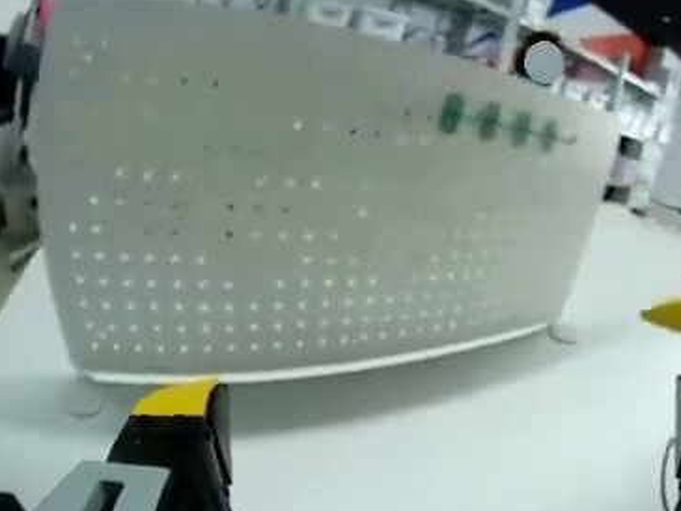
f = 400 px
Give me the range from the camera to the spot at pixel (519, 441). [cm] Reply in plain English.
The camera is 37.6 centimeters from the spot at pixel (519, 441).
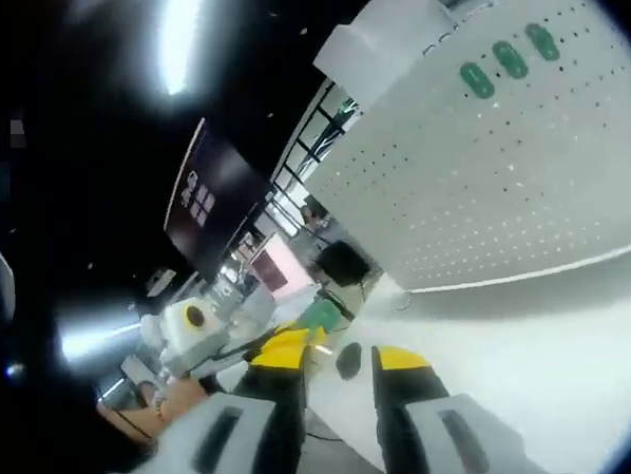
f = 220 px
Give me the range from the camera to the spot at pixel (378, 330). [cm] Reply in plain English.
The camera is 50.3 centimeters from the spot at pixel (378, 330).
